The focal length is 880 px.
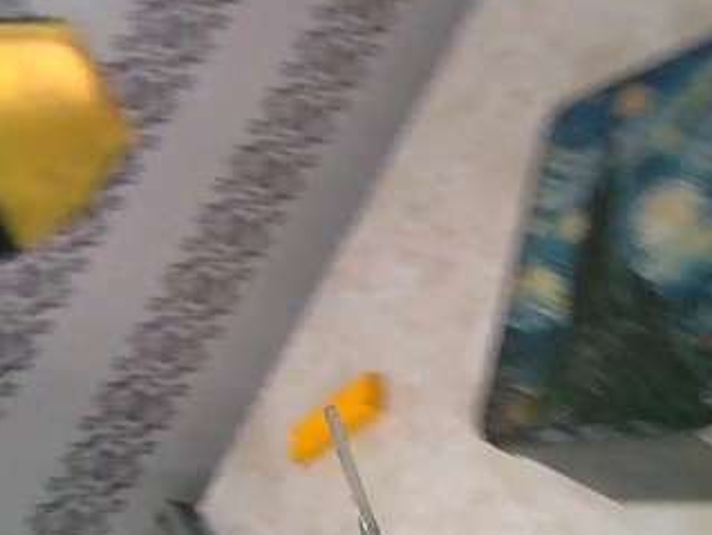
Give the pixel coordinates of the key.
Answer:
[357,498]

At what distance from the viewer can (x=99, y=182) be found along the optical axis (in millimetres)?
219

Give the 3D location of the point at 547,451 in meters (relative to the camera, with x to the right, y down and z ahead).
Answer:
(0.076, 0.073, 0.348)

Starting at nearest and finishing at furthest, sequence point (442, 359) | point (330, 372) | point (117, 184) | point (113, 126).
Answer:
point (113, 126)
point (442, 359)
point (330, 372)
point (117, 184)

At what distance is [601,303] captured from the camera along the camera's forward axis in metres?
0.345

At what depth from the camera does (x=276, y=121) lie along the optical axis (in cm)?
79.4

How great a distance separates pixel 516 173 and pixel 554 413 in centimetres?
29.0

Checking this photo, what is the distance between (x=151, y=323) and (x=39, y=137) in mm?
584

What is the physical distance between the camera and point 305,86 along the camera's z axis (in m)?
0.799

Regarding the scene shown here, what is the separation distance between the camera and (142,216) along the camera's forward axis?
76.0 centimetres

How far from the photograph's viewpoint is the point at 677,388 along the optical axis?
0.968 feet

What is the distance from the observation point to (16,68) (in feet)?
0.659

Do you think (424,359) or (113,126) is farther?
(424,359)

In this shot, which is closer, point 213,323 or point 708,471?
point 708,471

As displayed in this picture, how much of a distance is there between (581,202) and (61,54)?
9.92 inches

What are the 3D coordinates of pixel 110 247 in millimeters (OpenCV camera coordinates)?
(-206, -17, 753)

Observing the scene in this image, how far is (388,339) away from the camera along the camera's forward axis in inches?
24.90

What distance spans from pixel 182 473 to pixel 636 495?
1.721 ft
